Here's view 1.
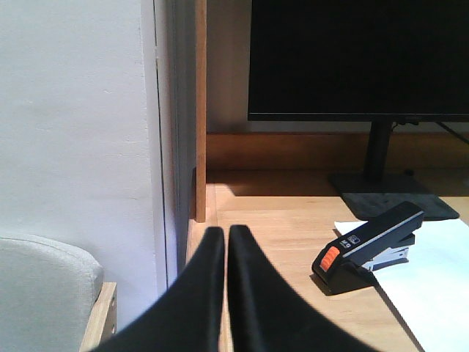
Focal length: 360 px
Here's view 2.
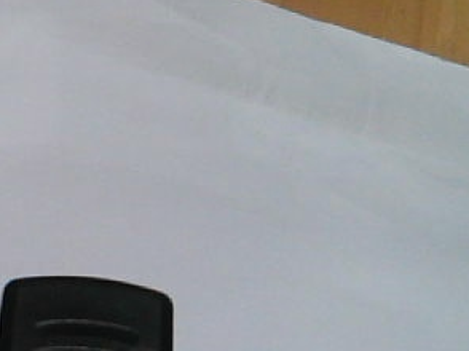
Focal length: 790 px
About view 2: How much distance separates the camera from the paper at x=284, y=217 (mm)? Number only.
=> 232
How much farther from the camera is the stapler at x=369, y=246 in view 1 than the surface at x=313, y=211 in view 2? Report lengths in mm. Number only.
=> 198
